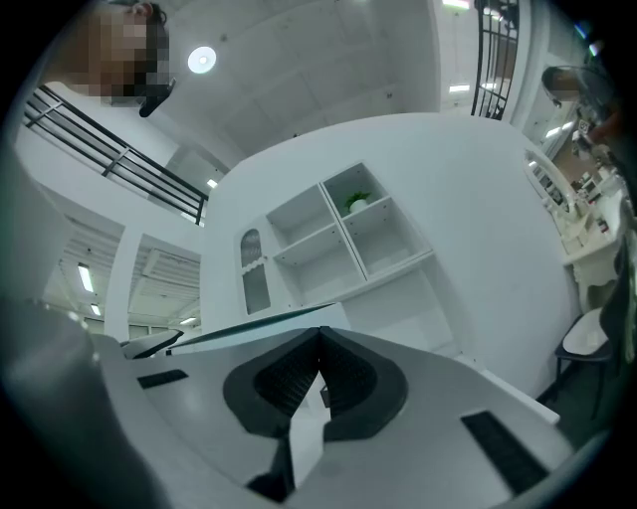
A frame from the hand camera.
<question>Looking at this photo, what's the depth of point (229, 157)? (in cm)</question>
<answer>337</answer>
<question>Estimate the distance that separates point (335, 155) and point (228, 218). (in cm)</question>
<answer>132</answer>
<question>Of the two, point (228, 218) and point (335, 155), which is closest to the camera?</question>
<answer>point (335, 155)</answer>
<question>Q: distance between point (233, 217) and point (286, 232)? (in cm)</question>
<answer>85</answer>
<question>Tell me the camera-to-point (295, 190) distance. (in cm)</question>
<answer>120</answer>
